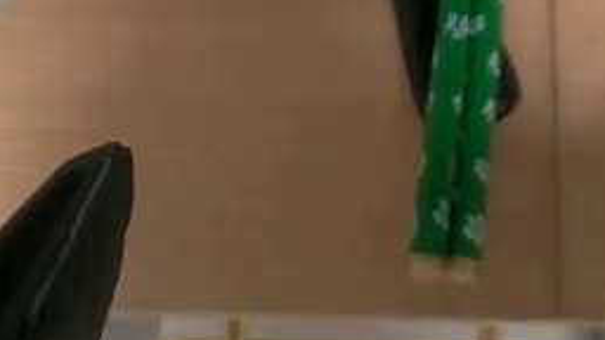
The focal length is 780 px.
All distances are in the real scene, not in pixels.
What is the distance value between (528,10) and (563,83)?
20 mm

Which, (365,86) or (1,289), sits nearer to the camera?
(1,289)

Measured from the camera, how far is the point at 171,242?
176 millimetres

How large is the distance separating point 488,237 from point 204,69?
76mm

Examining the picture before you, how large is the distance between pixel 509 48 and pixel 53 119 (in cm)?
10.8

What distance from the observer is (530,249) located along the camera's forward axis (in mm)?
170

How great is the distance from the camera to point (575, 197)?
6.75 inches

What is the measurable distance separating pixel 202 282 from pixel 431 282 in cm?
5.1

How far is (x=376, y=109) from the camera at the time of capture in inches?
7.08

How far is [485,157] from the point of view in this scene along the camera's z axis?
0.526ft

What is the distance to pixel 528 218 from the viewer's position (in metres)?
0.171

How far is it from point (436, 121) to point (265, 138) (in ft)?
0.134

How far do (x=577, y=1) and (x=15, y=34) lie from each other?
135 mm

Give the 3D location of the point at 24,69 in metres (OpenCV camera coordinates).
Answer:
(-0.064, -0.023, 0.188)

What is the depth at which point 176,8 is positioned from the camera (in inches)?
7.47

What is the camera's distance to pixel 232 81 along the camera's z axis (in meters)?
0.184

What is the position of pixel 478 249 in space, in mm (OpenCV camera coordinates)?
(36, 16, 156)

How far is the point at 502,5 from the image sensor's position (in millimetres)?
171

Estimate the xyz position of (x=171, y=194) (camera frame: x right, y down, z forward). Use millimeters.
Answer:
(-29, 6, 178)

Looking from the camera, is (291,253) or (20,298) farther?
(291,253)

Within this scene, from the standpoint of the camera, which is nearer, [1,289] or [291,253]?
[1,289]
